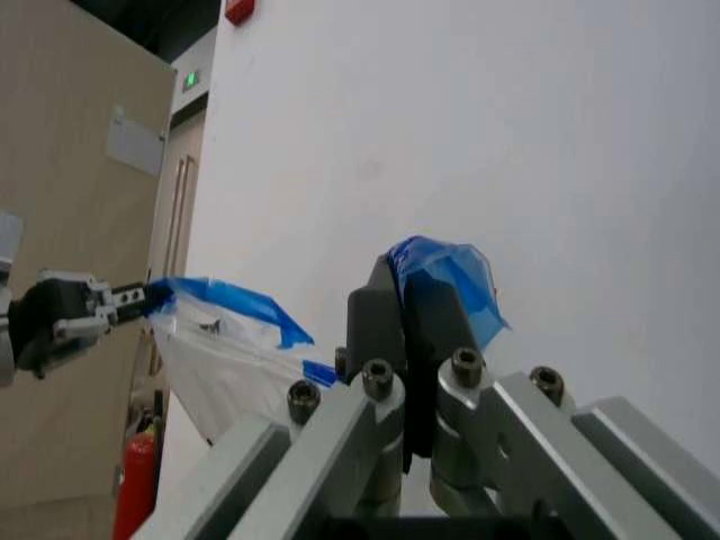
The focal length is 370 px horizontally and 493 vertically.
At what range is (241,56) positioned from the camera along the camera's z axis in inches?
38.48

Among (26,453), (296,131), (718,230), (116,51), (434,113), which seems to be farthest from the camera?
(116,51)

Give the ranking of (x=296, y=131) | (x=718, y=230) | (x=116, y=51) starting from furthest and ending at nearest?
(x=116, y=51) → (x=296, y=131) → (x=718, y=230)

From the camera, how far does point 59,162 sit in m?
1.795

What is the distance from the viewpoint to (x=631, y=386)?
385mm

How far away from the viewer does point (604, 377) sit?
400 millimetres

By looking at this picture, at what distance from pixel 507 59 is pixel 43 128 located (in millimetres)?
2162

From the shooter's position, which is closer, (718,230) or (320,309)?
(718,230)

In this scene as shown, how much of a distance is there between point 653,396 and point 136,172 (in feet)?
7.754

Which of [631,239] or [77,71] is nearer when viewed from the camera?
[631,239]

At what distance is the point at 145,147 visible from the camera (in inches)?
83.20

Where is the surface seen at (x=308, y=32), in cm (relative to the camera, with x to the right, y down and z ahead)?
(-10.8, -40.4, 81.6)

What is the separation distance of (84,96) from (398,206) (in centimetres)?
207.4

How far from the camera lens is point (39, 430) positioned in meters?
1.677

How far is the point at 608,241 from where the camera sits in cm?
41.8

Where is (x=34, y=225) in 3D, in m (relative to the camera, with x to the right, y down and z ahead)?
(-1.527, -0.166, 1.707)

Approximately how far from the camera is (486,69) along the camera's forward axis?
0.544 metres

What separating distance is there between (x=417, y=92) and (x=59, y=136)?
2008 millimetres

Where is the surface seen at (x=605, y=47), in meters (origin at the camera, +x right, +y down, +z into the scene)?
(0.311, -0.210, 0.451)

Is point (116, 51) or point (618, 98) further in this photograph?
point (116, 51)

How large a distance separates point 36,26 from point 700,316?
255.9cm

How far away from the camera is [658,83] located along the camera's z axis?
0.412 meters

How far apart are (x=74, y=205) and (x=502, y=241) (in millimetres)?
2122
